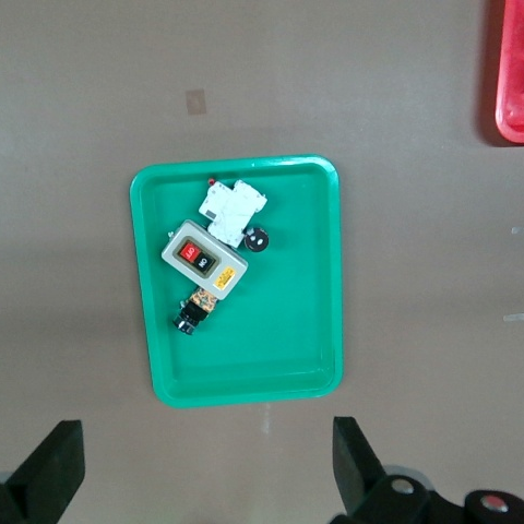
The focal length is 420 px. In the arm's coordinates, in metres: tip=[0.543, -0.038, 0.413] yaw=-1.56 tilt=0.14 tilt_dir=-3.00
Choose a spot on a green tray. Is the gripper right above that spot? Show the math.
Green tray: pixel (269, 344)
Where the gripper would land: (223, 251)
Error right in the picture ≈ 0.061 m
Error up in the picture ≈ -0.147 m
Picture right, in the arm's axes = (cos(yaw), sin(yaw)) = (cos(-1.56), sin(-1.56)) = (0.011, -1.000)
Picture up, in the arm's axes = (-sin(yaw), cos(yaw)) = (1.000, 0.011)
Move = error right · picture right + error up · picture up = 0.061 · (0.011, -1.000) + (-0.147) · (1.000, 0.011) = (-0.146, -0.063) m
Goal = tip + move = (0.543, -0.038) + (-0.146, -0.063) = (0.397, -0.101) m
Distance to move = √((-0.146)² + (-0.063)²) = 0.159 m
Lined up (within 0.02 m)? 0.159 ≥ 0.02, so no
